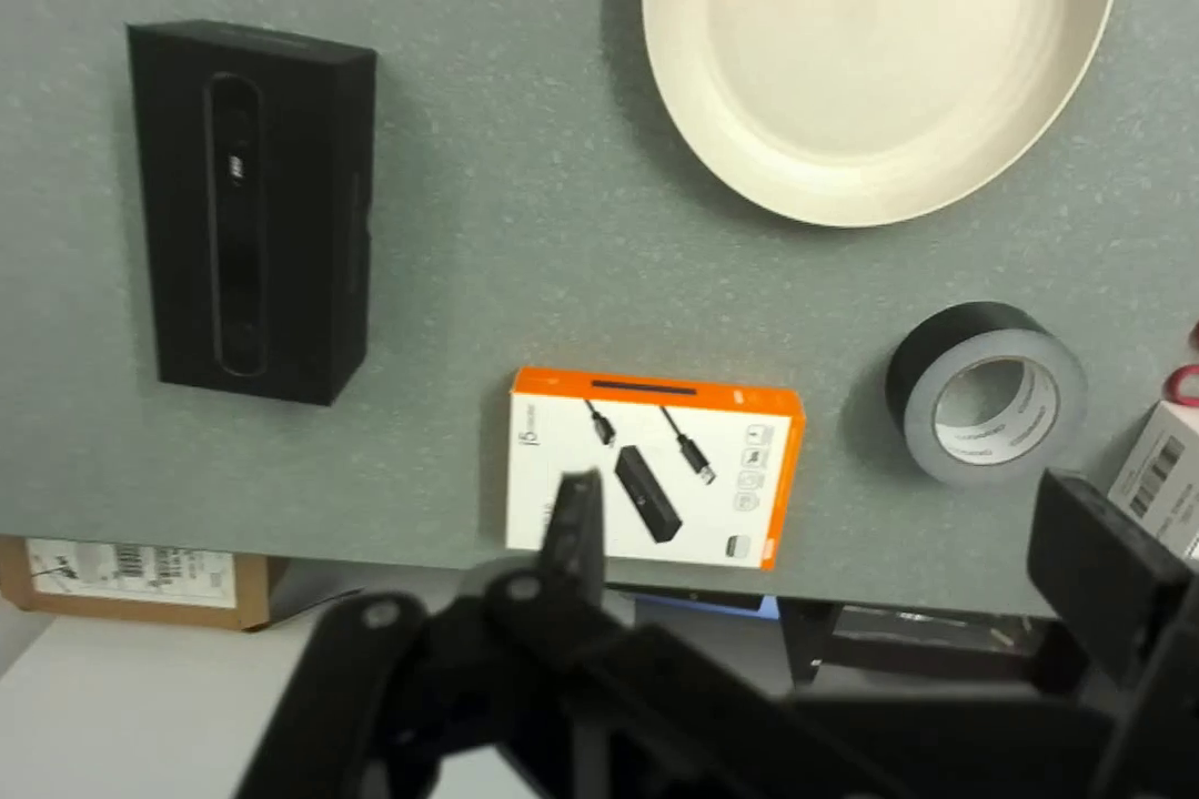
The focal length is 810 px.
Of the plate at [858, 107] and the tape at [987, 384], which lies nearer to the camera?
The plate is the nearer one.
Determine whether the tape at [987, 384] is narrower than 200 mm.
yes
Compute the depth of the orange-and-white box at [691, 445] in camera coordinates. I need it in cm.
The camera is 54.8 cm from the orange-and-white box at [691, 445].
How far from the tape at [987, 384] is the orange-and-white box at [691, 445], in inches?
8.6 in
